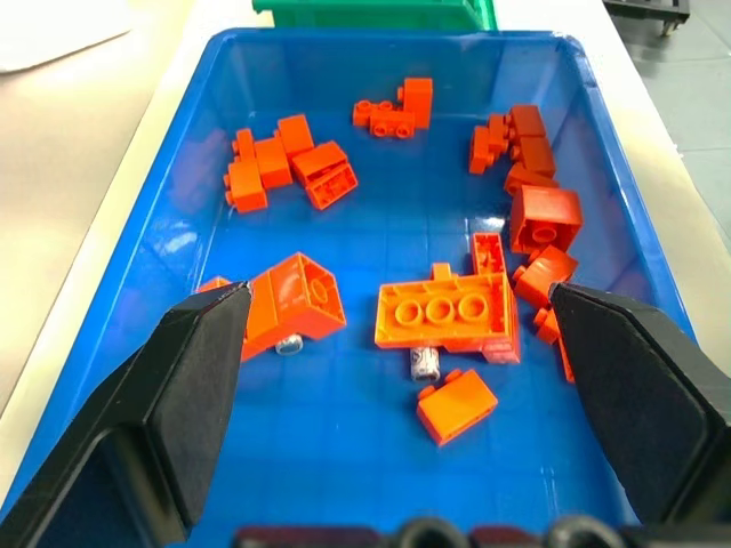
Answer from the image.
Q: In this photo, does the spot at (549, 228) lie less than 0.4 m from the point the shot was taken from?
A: Yes
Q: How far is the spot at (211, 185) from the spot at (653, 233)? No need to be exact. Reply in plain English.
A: About 0.23 m.
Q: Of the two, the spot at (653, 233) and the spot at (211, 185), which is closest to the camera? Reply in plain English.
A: The spot at (653, 233), it seems.
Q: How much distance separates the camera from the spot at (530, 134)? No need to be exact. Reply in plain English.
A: 0.28 m or so.
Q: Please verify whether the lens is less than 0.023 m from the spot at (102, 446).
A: No
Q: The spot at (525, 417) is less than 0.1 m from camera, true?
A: No
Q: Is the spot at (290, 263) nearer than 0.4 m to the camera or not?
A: Yes
